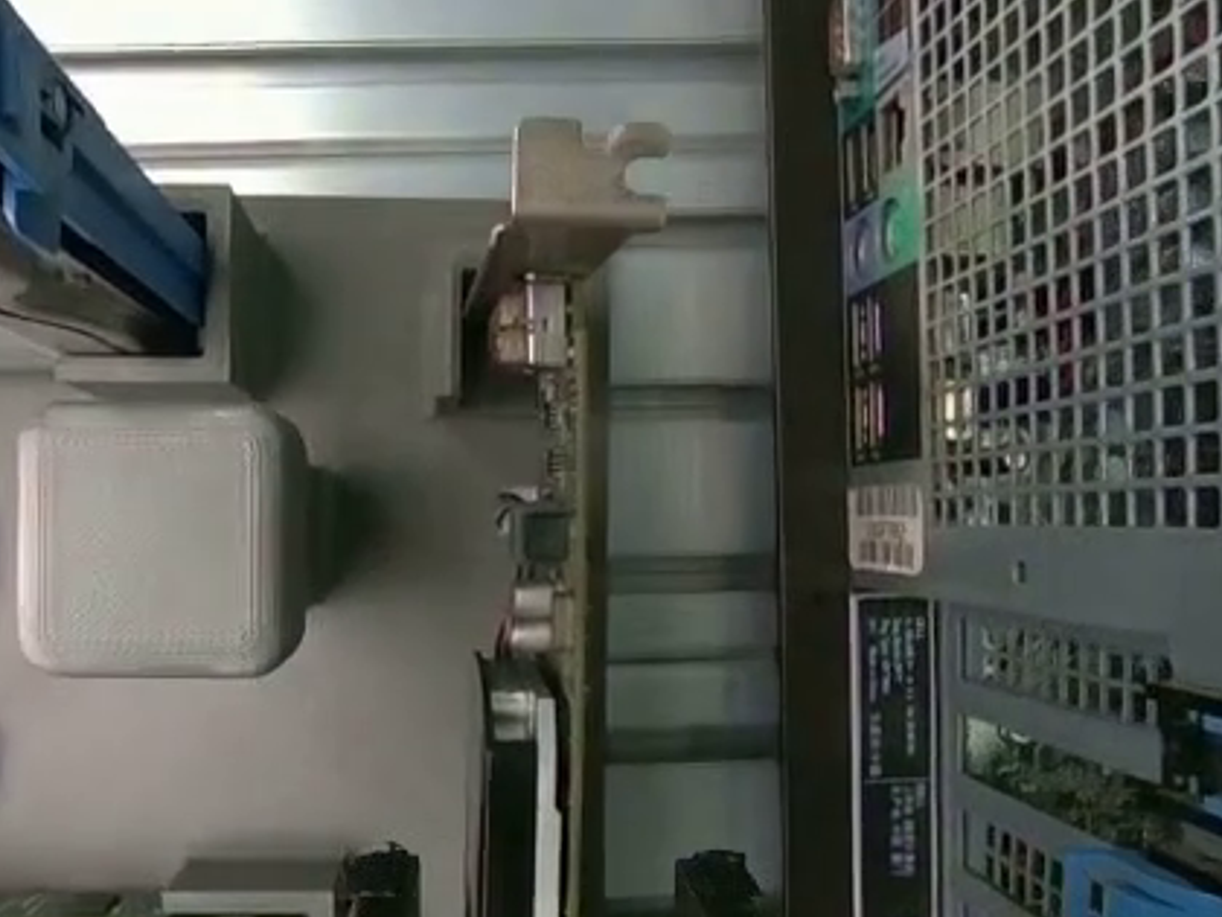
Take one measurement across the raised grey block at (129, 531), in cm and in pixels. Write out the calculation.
Physical size ≈ 3.0 cm
Opposite edges: (18, 531), (306, 531)
Size in the image = 306 − 18 = 288 px
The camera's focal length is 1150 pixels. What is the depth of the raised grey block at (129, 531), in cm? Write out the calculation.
Distance from the camera = focal length × physical size / size in the image = 1150 × 3.0 / 288 = 12.0 cm
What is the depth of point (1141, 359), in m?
0.15
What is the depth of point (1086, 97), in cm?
15.7
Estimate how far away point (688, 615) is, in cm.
26.9
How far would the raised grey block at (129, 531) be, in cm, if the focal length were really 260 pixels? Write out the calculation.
Distance from the camera = focal length × physical size / size in the image = 260 × 3.0 / 288 = 2.7 cm
